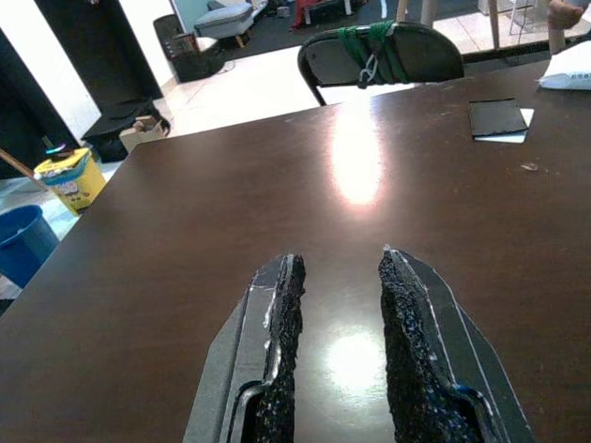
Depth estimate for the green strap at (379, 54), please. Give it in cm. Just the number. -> 81.5
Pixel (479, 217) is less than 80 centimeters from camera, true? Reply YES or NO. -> YES
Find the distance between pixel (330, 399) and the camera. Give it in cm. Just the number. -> 24.9
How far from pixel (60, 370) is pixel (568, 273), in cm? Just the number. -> 40.8
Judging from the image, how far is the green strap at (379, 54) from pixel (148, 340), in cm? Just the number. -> 73.7
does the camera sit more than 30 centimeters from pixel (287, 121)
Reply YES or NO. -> YES
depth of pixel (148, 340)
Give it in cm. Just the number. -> 32.4
